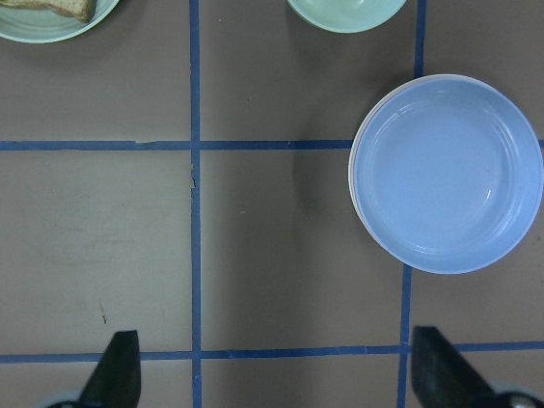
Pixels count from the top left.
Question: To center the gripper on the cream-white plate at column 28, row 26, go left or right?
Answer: left

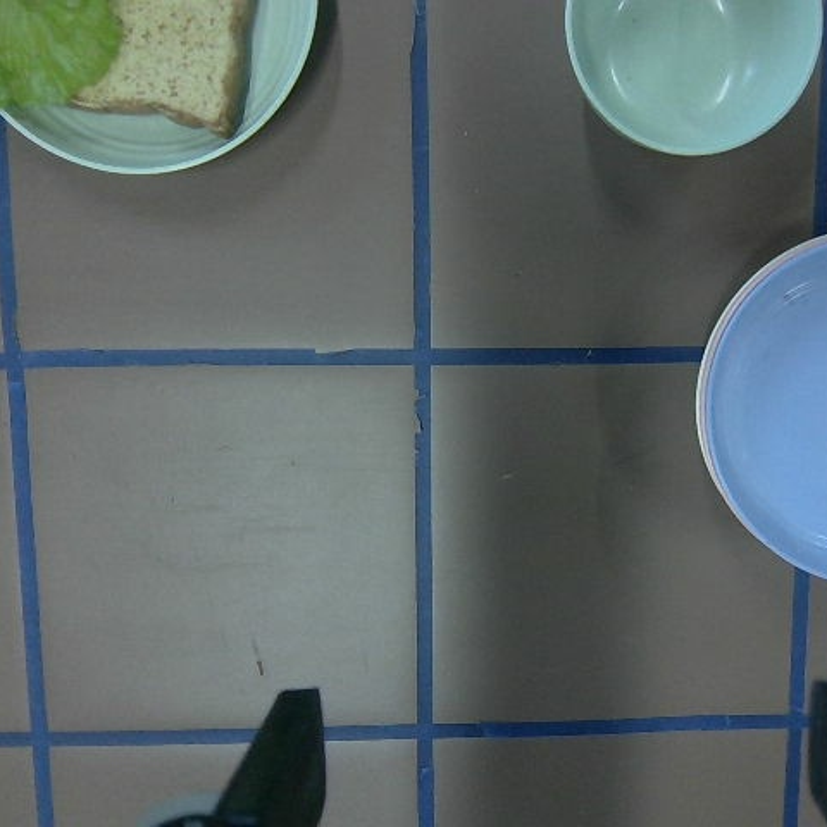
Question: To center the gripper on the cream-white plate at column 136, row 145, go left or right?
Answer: left

